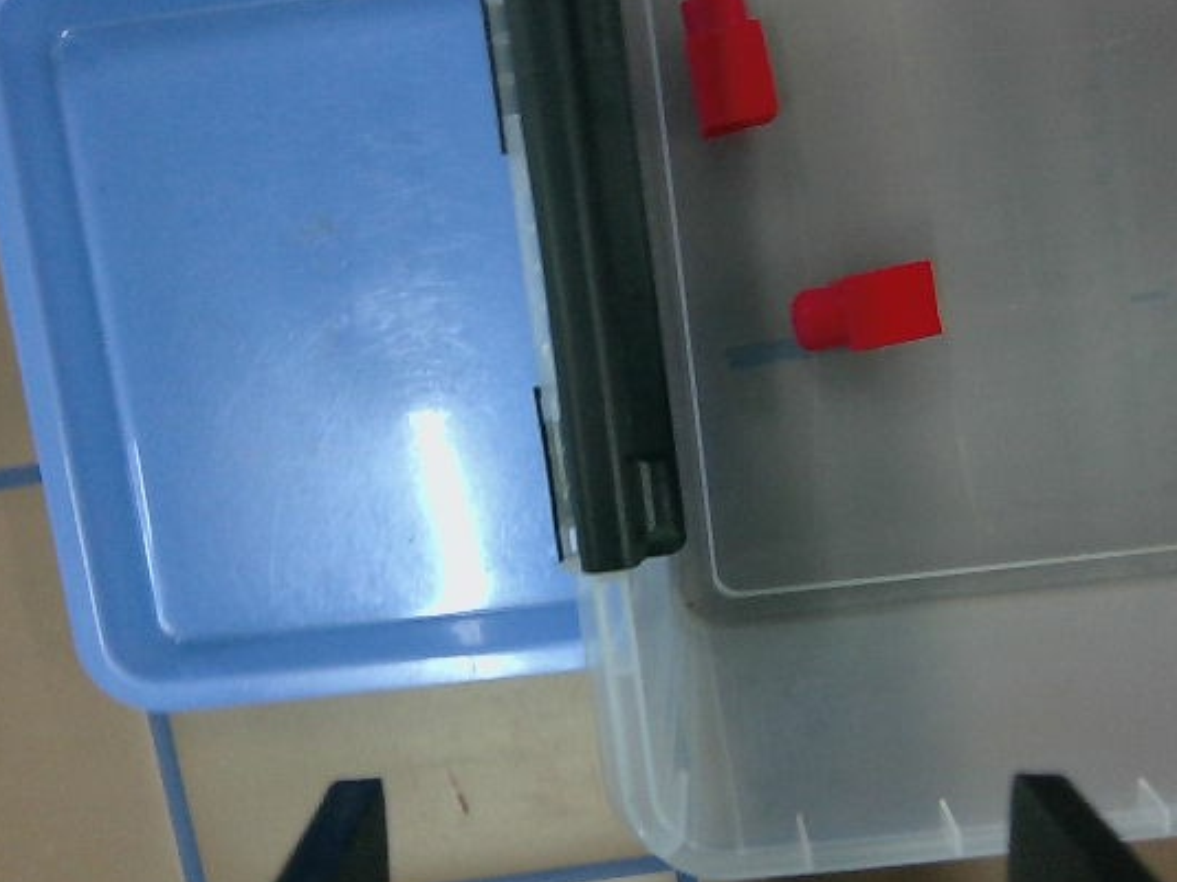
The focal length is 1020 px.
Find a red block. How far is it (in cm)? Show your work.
Location: (887, 306)
Opposite edges: (795, 325), (935, 297)
Apparent size = √((935 - 795)² + (325 - 297)²) = 143 px
True size ≈ 5.8 cm
Depth = focal length · true size / apparent size = 1020 · 5.8 / 143 = 41.4 cm
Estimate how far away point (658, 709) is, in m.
0.322
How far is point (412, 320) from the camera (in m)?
0.462
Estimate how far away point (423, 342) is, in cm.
46.3
